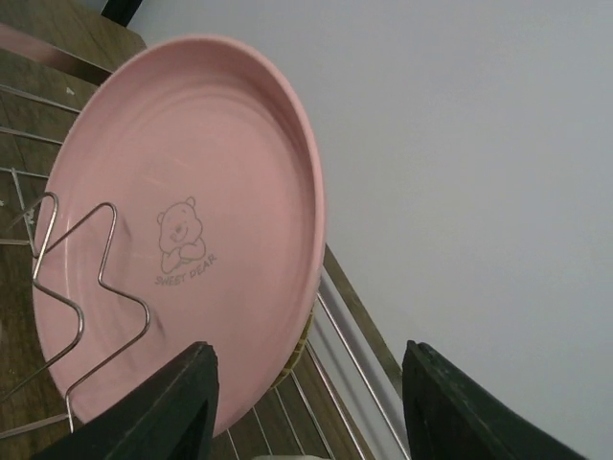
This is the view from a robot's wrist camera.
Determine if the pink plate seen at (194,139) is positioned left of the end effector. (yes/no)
yes
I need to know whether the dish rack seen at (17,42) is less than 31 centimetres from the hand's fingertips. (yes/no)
yes
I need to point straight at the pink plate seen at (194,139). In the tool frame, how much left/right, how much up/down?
It's 64 millimetres to the left and 29 millimetres up in the gripper's frame.
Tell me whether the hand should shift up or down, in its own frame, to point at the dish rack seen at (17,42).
For pointing at the dish rack seen at (17,42), the required vertical shift in the gripper's own frame is up.
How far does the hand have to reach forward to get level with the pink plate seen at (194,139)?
The pink plate seen at (194,139): 137 millimetres.
